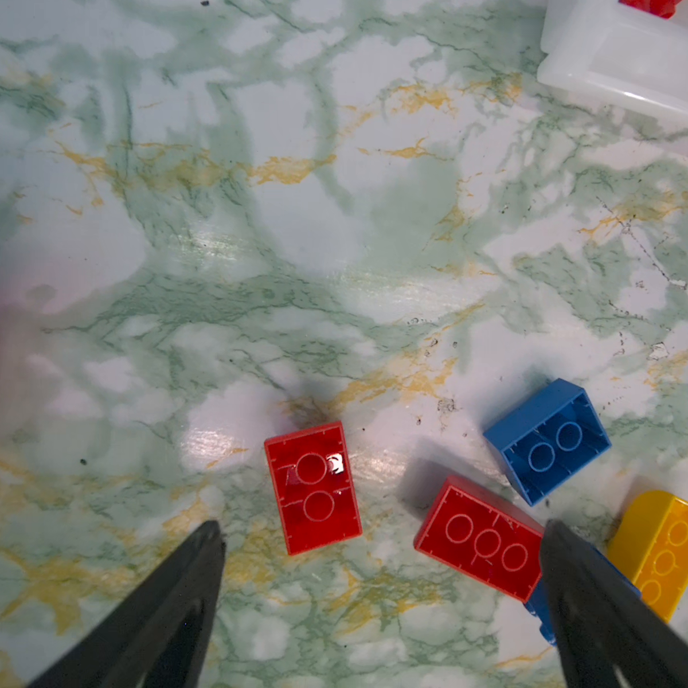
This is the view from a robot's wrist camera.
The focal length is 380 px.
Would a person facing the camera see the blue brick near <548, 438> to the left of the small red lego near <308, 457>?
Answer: yes
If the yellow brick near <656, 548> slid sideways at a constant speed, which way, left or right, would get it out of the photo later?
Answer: left
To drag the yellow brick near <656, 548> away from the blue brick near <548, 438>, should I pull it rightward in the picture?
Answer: yes
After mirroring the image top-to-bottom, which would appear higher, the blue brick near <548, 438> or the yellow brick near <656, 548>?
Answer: the yellow brick
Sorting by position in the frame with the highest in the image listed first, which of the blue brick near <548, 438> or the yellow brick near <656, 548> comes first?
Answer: the blue brick
